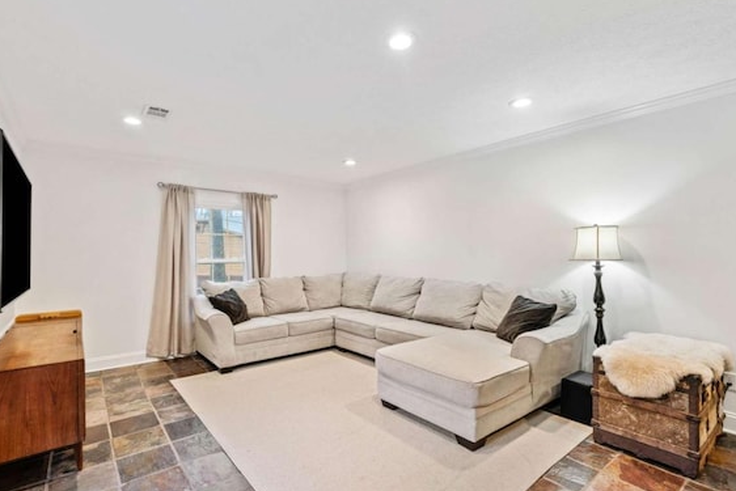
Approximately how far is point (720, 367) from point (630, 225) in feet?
3.89

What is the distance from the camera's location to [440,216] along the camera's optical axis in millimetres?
4623

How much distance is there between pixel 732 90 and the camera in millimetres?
2667

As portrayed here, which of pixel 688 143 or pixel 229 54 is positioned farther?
pixel 688 143

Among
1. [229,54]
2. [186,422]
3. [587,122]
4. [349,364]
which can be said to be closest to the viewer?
[229,54]

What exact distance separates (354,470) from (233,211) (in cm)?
375

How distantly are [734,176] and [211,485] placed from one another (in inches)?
153

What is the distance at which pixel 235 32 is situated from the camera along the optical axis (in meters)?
1.88

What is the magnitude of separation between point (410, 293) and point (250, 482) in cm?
286

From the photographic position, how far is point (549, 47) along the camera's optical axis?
7.03ft

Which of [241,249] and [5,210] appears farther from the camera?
[241,249]

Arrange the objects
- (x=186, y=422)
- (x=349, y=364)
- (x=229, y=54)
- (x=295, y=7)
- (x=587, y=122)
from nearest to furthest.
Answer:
(x=295, y=7)
(x=229, y=54)
(x=186, y=422)
(x=587, y=122)
(x=349, y=364)

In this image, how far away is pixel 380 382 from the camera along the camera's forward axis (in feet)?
9.60

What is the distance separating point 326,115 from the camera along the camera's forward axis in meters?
3.07

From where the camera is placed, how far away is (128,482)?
196 cm

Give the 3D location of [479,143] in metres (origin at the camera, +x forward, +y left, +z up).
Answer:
(3.98, -1.17, 1.08)

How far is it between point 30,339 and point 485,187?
425 centimetres

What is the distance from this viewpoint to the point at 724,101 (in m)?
2.71

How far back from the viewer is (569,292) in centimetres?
338

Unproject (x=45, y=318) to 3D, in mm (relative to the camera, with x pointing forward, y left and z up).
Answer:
(3320, 3057, -695)

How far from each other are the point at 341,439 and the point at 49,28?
113 inches

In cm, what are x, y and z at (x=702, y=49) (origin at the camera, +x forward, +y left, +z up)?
(221, -189, 111)

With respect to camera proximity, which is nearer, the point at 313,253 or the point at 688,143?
the point at 688,143
